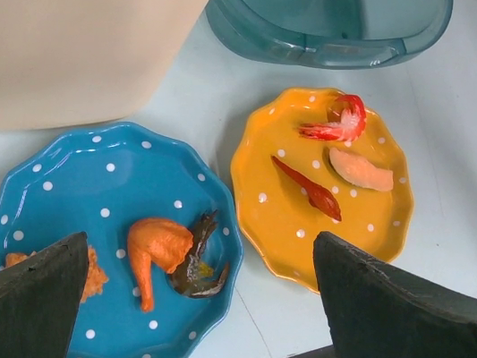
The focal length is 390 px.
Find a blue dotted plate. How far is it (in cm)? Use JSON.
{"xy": [90, 183], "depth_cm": 31.3}
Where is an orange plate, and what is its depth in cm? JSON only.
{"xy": [269, 215], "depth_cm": 35.7}
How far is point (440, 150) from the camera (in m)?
0.442
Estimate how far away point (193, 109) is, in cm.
36.0
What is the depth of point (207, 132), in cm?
36.0
